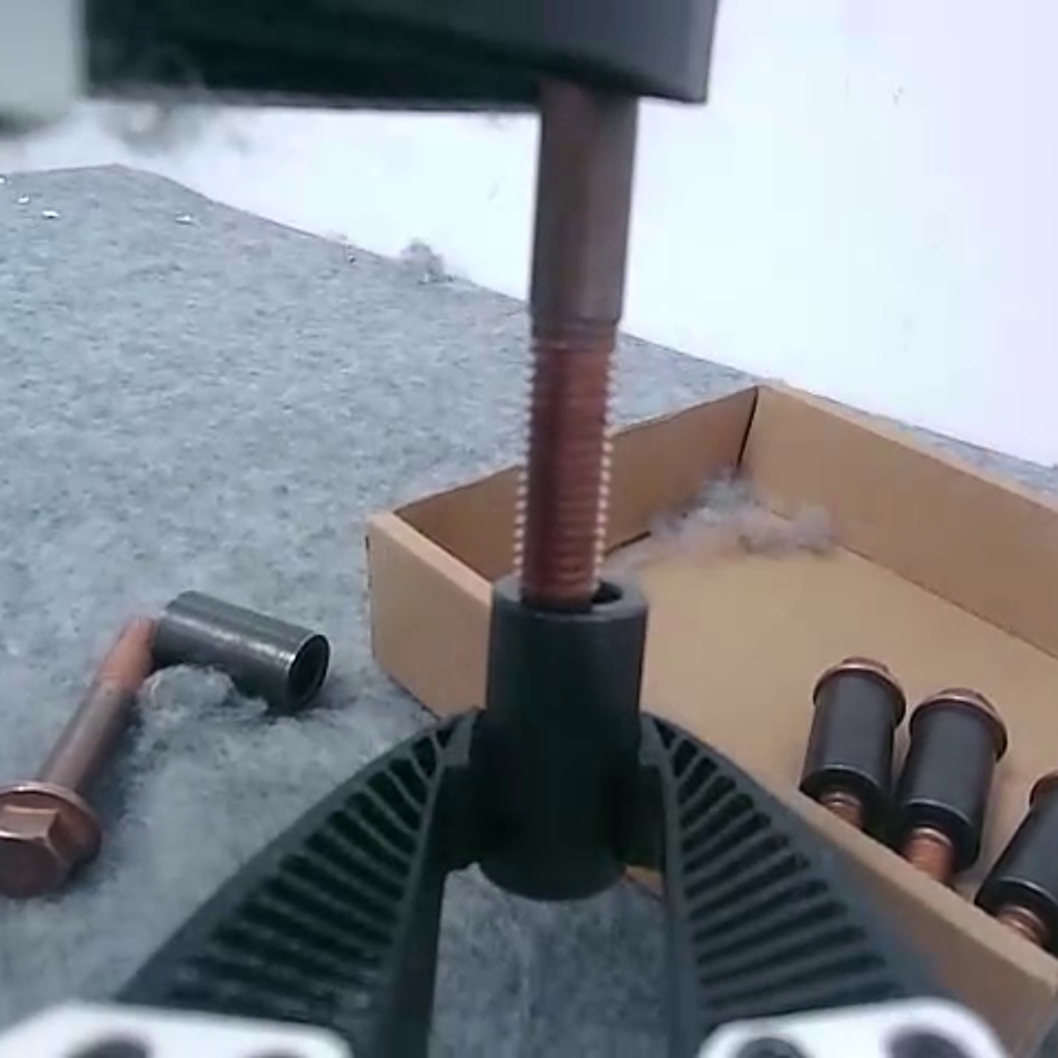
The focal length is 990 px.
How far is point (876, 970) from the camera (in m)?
0.08
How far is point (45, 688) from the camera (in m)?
0.23
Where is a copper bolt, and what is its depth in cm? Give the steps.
Location: (587, 126)
Endpoints: (560, 608), (590, 90)
Size in pixels = sqrt((590 - 560)**2 + (608 - 90)**2) = 519 px
True size ~ 5.3 cm
Distance = focal length * true size / size in pixels = 990 * 5.3 / 519 = 10.1 cm
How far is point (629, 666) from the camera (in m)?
0.11
